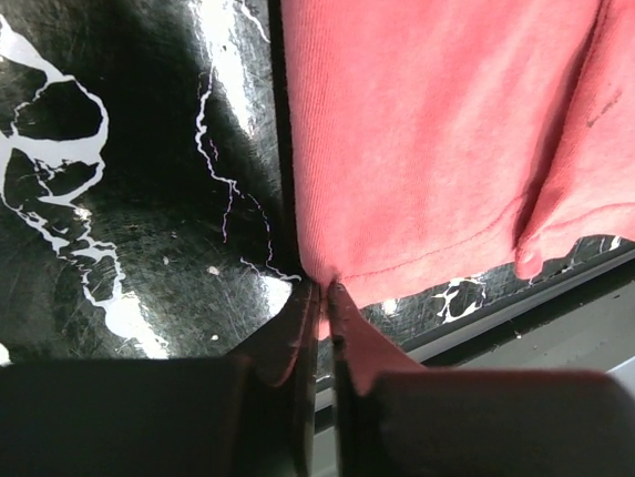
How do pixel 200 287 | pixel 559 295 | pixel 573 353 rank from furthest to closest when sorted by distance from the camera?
pixel 573 353
pixel 559 295
pixel 200 287

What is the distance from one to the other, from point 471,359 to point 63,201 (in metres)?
0.219

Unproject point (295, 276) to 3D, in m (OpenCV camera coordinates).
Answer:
(-0.008, 0.013, 0.152)

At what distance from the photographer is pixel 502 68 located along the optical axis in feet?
0.408

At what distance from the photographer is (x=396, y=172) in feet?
0.425

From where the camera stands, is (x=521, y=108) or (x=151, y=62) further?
(x=521, y=108)

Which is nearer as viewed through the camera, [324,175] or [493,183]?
[324,175]

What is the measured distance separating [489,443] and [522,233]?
0.508 ft

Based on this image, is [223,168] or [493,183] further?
[493,183]

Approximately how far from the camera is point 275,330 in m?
0.097

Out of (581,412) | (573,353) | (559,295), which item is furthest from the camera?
(573,353)

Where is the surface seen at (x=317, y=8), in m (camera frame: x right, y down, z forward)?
(0.000, -0.052, 0.097)

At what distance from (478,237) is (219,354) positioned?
0.113 meters

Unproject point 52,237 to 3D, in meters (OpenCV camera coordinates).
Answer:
(-0.066, 0.000, 0.109)

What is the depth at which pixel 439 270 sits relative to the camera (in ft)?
0.533

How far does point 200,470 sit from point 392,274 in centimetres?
11.8

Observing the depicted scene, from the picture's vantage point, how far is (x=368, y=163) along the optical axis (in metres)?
0.124

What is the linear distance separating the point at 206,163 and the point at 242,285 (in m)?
0.046

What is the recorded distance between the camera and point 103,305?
0.413 ft

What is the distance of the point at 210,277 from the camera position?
136 mm

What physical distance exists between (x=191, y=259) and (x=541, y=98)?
123 mm

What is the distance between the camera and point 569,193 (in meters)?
0.153

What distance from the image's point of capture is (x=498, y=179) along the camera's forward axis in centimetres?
15.0
